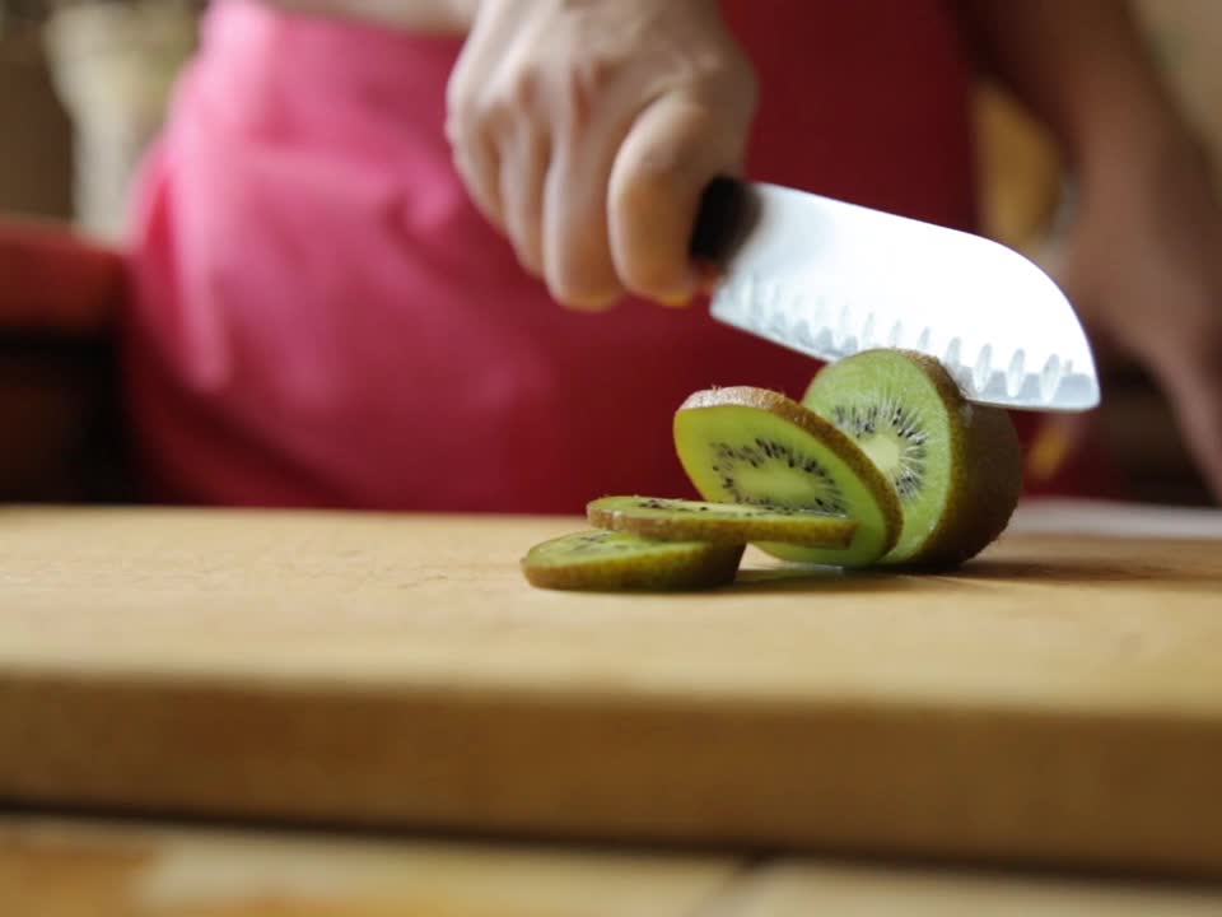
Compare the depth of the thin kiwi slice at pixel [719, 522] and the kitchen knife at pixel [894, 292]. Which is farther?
The kitchen knife, it's more distant.
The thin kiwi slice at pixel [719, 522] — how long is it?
Around 5.3 cm long.
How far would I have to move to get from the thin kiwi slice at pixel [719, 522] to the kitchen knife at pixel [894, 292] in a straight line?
About 9.6 cm apart.
